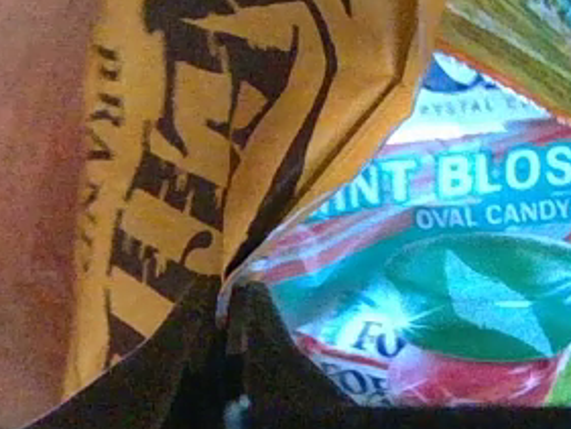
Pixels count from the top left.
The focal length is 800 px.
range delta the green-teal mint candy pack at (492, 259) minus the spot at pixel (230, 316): 6.7 centimeters
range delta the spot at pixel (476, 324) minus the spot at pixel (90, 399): 10.2 centimeters
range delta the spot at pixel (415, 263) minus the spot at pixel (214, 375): 9.0 centimeters
